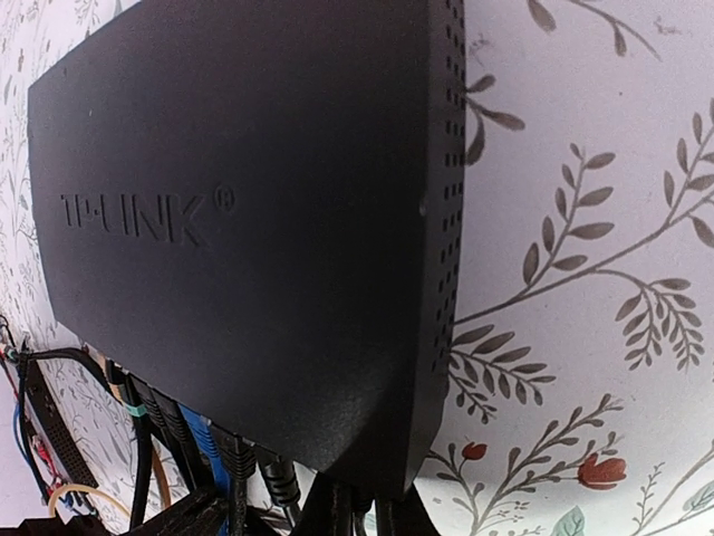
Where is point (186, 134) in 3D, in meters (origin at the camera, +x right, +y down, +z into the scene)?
(-0.031, -0.024, 0.062)

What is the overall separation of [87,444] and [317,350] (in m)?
0.35

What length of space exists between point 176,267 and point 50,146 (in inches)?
3.13

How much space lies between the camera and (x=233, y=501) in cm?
11.3

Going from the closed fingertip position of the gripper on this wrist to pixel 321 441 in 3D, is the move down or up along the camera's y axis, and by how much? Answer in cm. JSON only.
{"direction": "up", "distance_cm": 1.9}

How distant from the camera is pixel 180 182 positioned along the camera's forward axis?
0.214 ft

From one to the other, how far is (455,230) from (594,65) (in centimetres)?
3.9

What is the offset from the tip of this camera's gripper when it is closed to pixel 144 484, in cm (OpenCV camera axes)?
(-10.7, 5.5, 5.2)

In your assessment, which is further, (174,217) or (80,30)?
(80,30)

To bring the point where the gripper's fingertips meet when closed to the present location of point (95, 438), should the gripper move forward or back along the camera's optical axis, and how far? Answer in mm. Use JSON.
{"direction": "forward", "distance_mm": 141}

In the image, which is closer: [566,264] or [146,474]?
[566,264]

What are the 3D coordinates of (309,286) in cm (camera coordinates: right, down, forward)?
(-0.8, 0.3, 5.8)

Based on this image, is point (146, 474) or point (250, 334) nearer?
point (250, 334)

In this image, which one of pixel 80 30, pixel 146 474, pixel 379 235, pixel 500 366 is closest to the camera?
pixel 379 235

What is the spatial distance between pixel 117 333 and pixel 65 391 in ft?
0.81

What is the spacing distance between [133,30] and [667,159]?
0.361ft

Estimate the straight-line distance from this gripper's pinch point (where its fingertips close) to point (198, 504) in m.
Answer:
0.07

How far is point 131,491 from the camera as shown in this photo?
0.23 meters

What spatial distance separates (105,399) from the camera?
187mm

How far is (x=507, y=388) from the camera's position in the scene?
0.07m

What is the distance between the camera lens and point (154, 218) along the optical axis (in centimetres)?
7.1

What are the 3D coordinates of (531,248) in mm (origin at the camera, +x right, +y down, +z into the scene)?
(32, -3, 65)

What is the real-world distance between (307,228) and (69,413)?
14.08 inches

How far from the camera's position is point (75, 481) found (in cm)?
28.1

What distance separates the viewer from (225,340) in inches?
2.76

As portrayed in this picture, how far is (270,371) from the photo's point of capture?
0.219ft

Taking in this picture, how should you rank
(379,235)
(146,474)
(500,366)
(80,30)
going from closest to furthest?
(379,235), (500,366), (80,30), (146,474)
